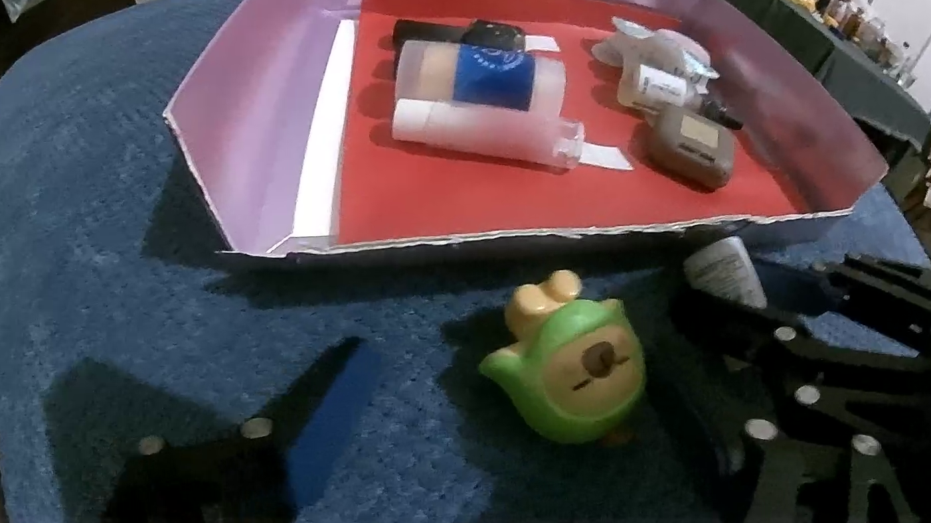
Question: teleop here, will the blue label fit between the pads at 0.7 inches open? True or false?
Answer: false

Question: The blue label — depth, in inches? Digits only.
Answer: 6.6

Question: So how far away from us is the white cap seen at (412, 112) in this picture, in inches? Digits only.
Answer: 6.4

